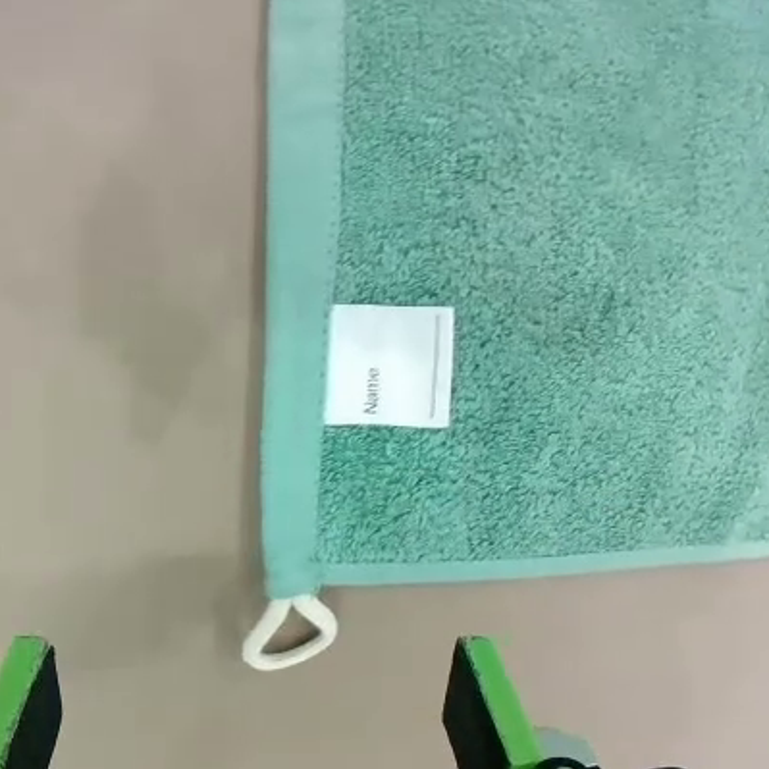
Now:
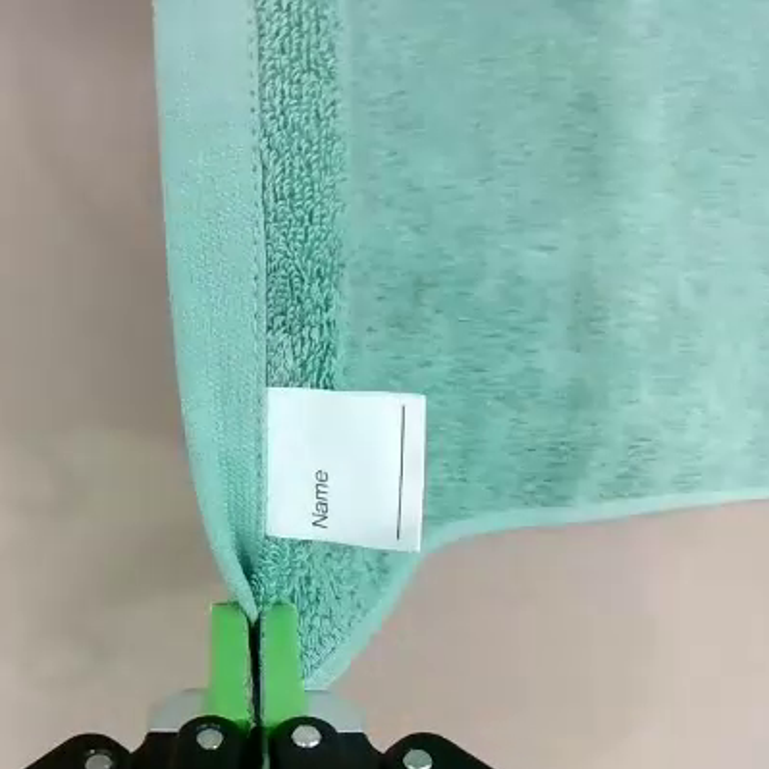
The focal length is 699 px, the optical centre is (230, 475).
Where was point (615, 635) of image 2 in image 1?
[727, 676]
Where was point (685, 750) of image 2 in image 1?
out of view
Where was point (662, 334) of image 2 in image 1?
out of view
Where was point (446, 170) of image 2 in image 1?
[656, 194]
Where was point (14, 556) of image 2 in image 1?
[153, 571]
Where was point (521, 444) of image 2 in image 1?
[686, 482]
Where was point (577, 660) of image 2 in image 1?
[690, 700]
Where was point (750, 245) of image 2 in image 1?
out of view
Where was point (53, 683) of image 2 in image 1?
[172, 712]
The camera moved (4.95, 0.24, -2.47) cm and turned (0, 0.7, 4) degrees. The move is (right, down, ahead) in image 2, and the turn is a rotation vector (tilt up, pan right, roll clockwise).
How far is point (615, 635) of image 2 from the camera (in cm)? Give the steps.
Match in image 1: (727, 676)
Lens distortion: too large to triangulate
Estimated depth ≈ 26.5 cm
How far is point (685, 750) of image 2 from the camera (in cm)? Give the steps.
Match in image 1: out of view, so can't triangulate
Estimated depth ≈ 30.8 cm
